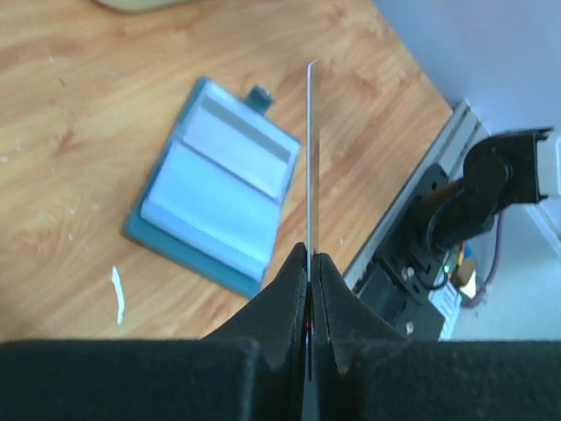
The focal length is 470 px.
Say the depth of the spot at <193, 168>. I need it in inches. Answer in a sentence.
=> The estimated depth of the spot at <193, 168> from the camera is 13.1 in.
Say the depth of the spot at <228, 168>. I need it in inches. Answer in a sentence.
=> The estimated depth of the spot at <228, 168> from the camera is 14.2 in.
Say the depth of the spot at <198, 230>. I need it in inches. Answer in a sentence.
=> The estimated depth of the spot at <198, 230> from the camera is 12.5 in.
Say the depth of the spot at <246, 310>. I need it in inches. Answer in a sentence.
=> The estimated depth of the spot at <246, 310> from the camera is 3.7 in.
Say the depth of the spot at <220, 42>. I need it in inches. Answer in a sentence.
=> The estimated depth of the spot at <220, 42> from the camera is 16.7 in.
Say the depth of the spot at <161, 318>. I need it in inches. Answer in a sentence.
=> The estimated depth of the spot at <161, 318> from the camera is 11.6 in.
